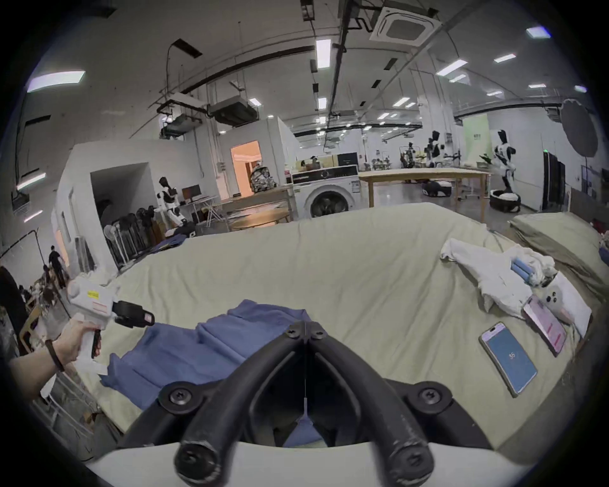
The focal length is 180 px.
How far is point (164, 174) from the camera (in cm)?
407.2
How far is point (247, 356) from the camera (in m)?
0.29
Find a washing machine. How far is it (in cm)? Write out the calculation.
Position in the image: (328, 190)
Edges: (294, 196), (360, 185)
Span in pixels = sqrt((360 - 294)^2 + (196 - 185)^2) = 67 px
Real span ≈ 59.4 cm
Distance = focal length * real span / span in pixels = 180 * 59.4 / 67 = 159.6 cm
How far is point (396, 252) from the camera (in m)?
0.52
